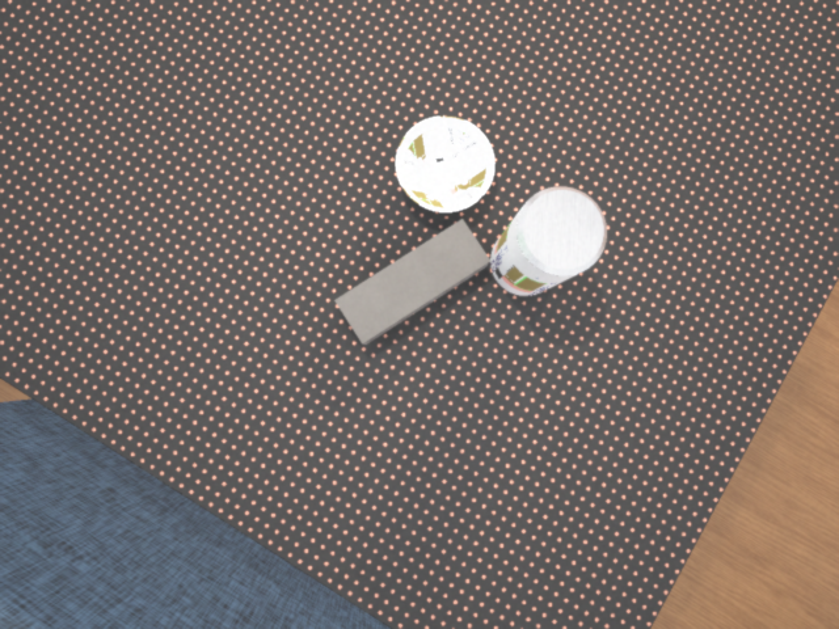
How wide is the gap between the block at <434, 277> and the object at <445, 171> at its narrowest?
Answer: approx. 0.8 centimetres
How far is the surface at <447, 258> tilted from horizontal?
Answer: approx. 0°
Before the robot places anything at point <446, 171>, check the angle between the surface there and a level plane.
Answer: approx. 0°
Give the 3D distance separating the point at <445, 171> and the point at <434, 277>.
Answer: approx. 11.4 centimetres
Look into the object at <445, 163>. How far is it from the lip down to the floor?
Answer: approx. 3.4 centimetres
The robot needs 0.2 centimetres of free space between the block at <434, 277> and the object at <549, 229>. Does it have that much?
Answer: yes
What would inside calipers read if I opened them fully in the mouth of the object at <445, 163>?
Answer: approx. 8.7 centimetres
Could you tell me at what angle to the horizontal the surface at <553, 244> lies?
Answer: approx. 0°
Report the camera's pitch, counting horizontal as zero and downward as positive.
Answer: approx. 85°
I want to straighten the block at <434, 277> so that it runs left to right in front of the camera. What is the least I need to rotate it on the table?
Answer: approx. 33°
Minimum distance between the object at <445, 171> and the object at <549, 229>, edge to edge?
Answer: approx. 3.6 centimetres
